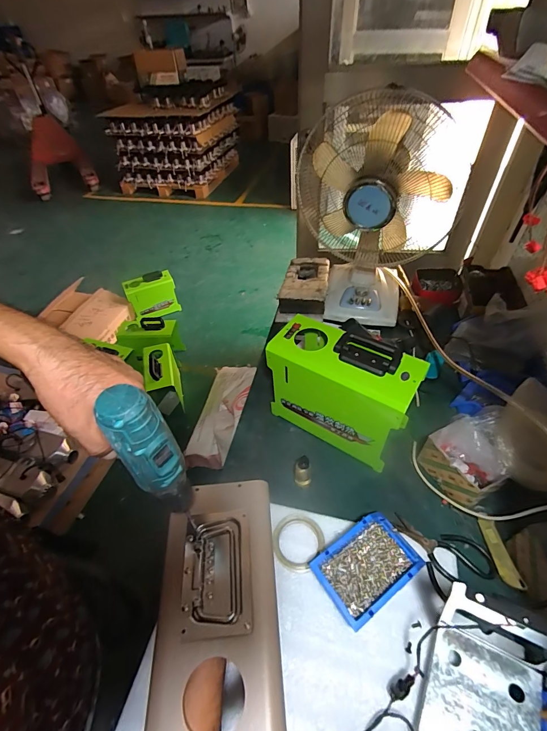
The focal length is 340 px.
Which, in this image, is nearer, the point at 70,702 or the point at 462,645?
the point at 70,702

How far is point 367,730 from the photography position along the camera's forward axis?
1.626 feet

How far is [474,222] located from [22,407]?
2.065m

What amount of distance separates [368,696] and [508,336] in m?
0.845

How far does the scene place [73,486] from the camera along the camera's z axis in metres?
1.425

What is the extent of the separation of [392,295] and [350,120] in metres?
0.569

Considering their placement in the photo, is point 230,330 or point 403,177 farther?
point 230,330

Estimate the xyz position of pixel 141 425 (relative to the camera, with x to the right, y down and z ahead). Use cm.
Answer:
(-11.2, 5.1, 29.2)

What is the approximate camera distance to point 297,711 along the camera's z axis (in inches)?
20.24

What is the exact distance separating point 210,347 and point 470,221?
1.447 m

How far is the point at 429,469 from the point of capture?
0.758 m

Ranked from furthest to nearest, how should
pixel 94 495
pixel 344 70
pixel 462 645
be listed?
pixel 94 495, pixel 344 70, pixel 462 645

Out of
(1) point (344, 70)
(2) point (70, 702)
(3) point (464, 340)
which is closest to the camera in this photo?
(2) point (70, 702)

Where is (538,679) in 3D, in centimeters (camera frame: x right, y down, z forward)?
(37.1, 44.0, 48.1)

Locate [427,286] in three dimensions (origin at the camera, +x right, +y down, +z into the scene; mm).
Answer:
(550, -283, 1229)

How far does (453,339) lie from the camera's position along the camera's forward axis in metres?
0.934

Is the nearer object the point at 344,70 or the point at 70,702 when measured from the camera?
the point at 70,702

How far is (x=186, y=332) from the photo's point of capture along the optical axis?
2.140 m

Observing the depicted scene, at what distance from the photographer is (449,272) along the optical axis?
1.223m

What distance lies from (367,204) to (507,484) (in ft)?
2.272

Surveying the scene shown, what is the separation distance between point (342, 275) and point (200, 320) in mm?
1233

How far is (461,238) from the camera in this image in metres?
1.437

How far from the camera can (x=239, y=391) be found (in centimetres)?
132.1
